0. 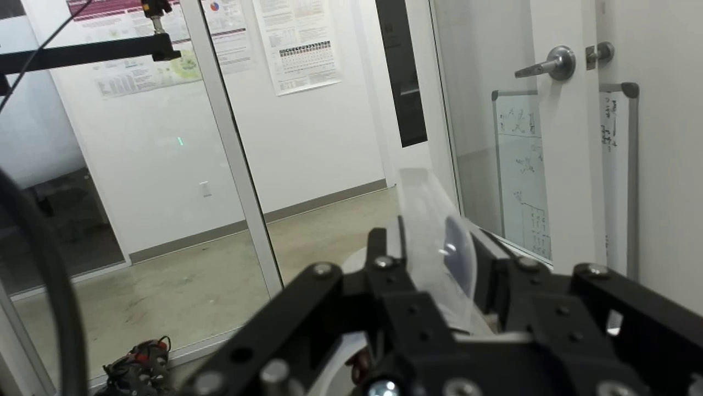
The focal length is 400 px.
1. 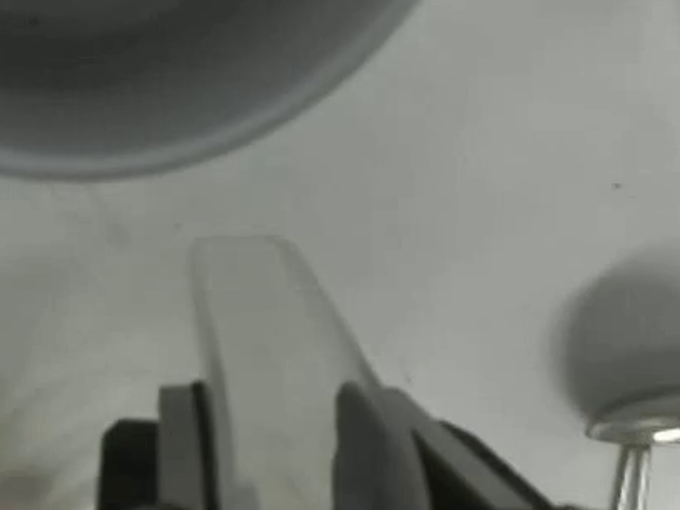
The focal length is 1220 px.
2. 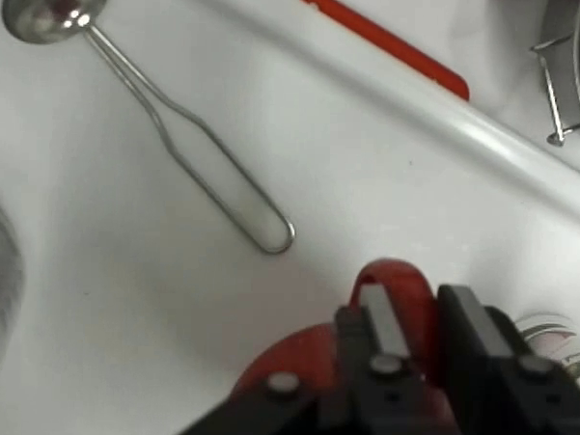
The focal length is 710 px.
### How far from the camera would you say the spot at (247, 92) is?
0.25 m

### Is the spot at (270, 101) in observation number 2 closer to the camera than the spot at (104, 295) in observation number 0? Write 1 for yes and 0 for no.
1

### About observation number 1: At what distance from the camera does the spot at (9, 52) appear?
0.19 m

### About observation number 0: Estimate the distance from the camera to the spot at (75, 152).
2.98 m

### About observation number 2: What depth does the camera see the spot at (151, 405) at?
0.28 m

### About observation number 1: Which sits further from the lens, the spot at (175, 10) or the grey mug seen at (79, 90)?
The spot at (175, 10)

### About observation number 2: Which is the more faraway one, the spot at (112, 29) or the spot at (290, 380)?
The spot at (112, 29)

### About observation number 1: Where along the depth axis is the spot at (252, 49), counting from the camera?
0.16 m

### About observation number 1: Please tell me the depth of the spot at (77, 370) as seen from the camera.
0.24 m

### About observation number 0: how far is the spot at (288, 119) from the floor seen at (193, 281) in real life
1.61 m

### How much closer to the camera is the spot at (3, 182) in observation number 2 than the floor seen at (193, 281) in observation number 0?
2.63 m

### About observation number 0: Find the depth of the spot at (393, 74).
3.76 m

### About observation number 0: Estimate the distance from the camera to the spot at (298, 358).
0.10 m

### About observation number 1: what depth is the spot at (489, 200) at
0.25 m

